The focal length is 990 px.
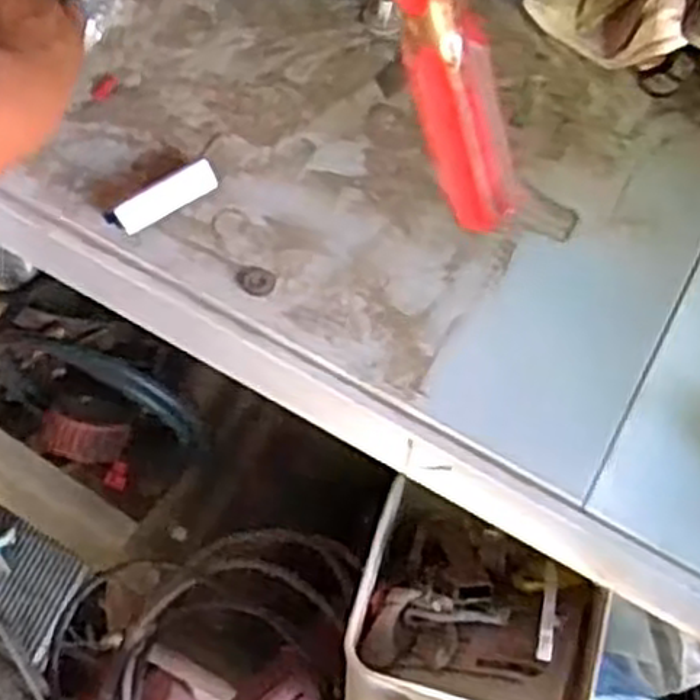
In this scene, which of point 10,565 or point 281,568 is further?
point 10,565

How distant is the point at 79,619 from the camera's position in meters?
1.163

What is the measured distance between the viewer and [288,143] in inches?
23.12

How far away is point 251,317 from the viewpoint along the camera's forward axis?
0.524 m

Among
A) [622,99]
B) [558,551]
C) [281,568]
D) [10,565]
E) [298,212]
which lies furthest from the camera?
[10,565]

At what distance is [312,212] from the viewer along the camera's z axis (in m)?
0.565

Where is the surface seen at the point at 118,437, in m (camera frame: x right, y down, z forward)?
(-0.187, 0.071, 0.788)

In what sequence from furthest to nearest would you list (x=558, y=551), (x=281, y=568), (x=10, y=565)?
(x=10, y=565) > (x=281, y=568) > (x=558, y=551)

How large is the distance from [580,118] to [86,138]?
30.4 cm

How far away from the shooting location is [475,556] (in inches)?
26.26

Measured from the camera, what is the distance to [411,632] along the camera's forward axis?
63.6cm

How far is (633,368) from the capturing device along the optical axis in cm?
53.6

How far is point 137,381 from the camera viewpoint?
0.767 m

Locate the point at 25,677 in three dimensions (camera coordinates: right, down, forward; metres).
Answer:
(-0.380, 0.383, 1.142)

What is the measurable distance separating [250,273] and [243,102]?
0.422ft

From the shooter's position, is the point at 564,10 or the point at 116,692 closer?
the point at 564,10

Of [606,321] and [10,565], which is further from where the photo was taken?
[10,565]

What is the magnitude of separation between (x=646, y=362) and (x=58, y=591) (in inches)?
33.61

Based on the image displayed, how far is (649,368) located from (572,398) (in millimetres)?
47

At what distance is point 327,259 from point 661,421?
0.197 metres

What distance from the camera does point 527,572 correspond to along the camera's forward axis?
0.657 m

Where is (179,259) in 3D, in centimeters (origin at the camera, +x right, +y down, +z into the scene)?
(-9.5, -5.0, 54.0)

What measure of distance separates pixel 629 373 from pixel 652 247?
88 mm
